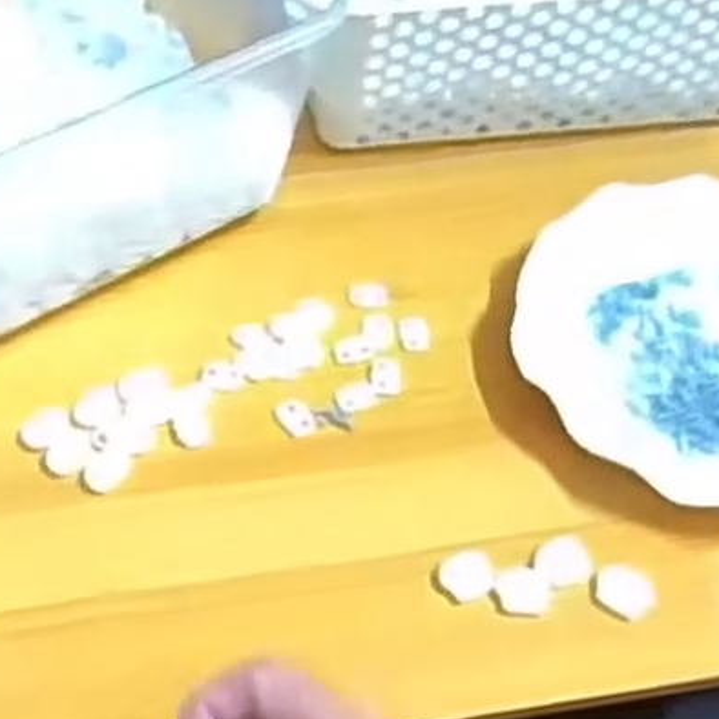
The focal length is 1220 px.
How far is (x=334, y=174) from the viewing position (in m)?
0.671

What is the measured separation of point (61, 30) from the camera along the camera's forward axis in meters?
0.659

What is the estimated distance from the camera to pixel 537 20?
0.604m

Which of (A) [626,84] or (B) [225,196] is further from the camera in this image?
(A) [626,84]

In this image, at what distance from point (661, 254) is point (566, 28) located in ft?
0.409

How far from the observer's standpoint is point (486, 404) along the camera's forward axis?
1.914 ft

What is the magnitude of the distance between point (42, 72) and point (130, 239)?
0.138 m

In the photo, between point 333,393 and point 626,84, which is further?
point 626,84

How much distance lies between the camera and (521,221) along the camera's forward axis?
644 millimetres

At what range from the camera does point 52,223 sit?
1.773ft

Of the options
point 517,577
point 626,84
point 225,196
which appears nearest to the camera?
point 517,577

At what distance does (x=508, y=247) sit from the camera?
2.073 feet

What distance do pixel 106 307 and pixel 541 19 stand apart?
0.839 ft

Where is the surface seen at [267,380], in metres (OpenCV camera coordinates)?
(-0.045, 0.010, 0.584)

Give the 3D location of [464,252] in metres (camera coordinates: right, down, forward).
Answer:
(0.053, -0.055, 0.634)

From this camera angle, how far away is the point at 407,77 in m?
0.623

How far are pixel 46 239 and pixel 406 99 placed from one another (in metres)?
0.207

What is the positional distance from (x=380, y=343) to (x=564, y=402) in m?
0.092

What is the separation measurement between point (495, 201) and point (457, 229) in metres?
0.028

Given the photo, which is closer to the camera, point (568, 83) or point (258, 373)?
point (258, 373)

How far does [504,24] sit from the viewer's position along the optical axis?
602 mm

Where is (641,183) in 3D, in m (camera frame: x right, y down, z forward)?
(0.144, -0.091, 0.647)

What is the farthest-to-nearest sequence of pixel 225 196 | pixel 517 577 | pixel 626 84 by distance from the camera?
pixel 626 84 → pixel 225 196 → pixel 517 577
